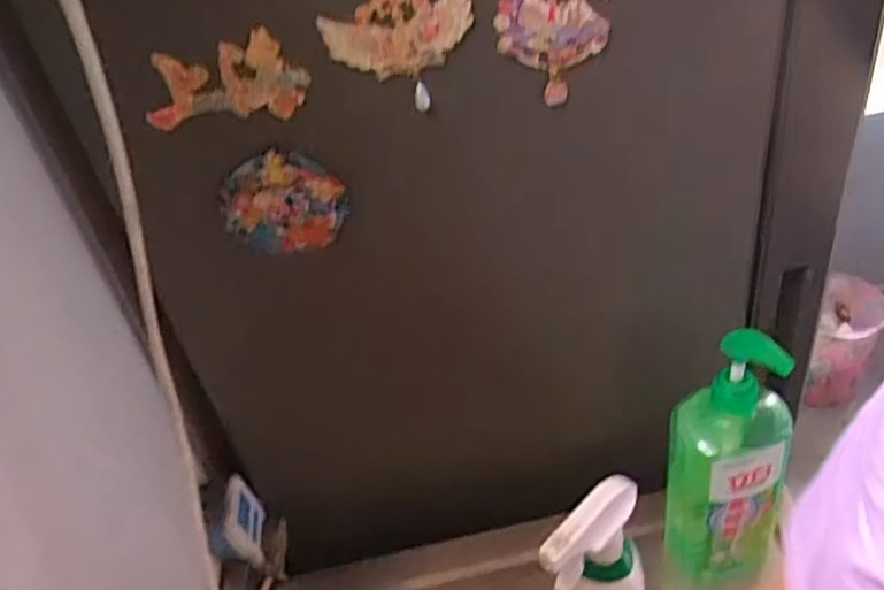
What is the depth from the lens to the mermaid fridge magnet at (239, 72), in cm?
48.8
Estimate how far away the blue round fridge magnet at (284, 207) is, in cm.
55.2
